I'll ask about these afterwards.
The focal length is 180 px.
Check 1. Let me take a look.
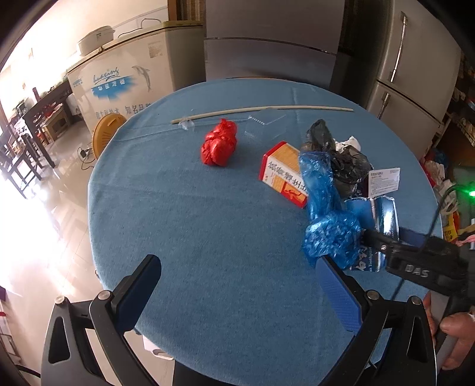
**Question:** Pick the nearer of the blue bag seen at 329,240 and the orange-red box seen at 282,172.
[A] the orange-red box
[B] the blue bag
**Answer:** B

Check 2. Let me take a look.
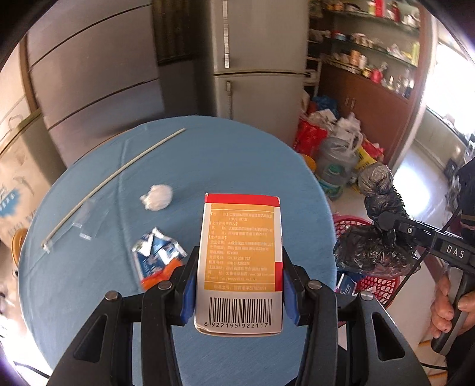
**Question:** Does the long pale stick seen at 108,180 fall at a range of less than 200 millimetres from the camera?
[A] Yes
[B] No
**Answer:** B

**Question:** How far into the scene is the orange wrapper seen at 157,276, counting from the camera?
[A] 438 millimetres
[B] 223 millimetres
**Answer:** B

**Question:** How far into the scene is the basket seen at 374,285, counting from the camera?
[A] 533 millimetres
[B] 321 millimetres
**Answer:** B

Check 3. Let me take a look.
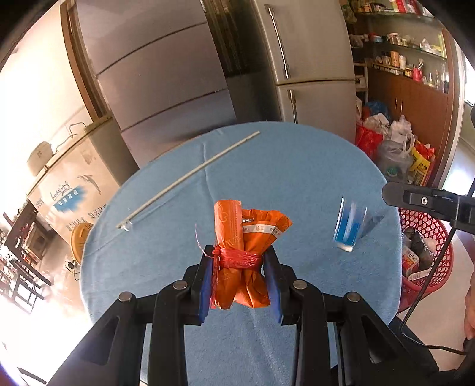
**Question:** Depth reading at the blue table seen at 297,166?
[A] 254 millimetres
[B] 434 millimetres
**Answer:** B

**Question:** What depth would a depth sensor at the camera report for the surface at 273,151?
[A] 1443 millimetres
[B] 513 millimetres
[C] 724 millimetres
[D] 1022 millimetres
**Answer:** B

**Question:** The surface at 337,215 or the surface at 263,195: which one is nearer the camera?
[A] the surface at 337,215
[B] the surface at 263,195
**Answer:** A

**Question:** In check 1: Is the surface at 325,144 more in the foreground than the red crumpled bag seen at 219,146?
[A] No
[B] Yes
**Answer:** B

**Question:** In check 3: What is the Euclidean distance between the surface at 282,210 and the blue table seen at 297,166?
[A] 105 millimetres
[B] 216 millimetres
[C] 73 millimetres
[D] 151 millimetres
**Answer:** D

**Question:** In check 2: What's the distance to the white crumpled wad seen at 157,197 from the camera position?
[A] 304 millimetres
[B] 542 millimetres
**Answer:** A

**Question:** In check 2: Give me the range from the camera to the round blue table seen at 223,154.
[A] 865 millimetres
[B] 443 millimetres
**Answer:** B

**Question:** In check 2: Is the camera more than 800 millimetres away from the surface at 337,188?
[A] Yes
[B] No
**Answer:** A

